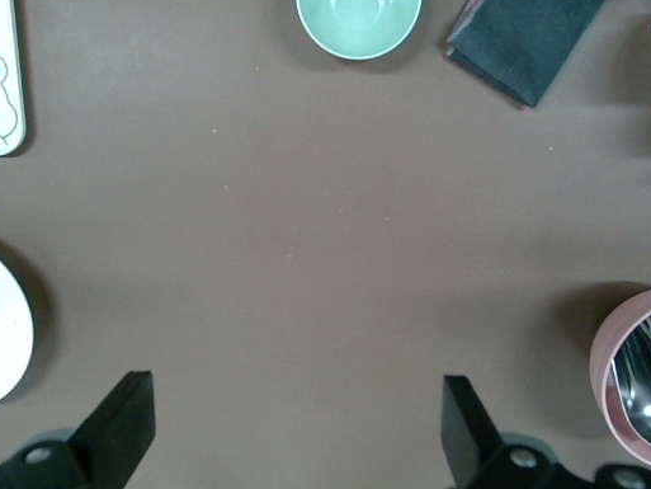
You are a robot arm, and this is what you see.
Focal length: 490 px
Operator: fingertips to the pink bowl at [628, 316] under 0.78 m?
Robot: Yes
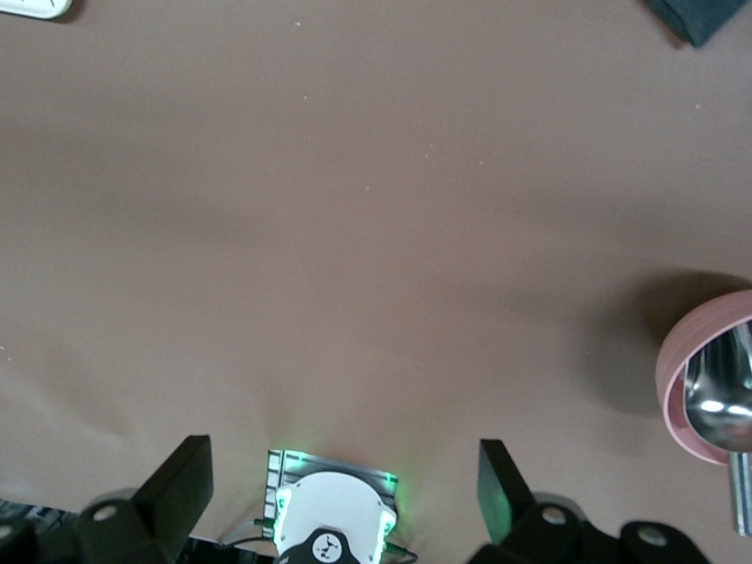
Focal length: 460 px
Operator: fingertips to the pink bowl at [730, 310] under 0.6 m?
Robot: Yes
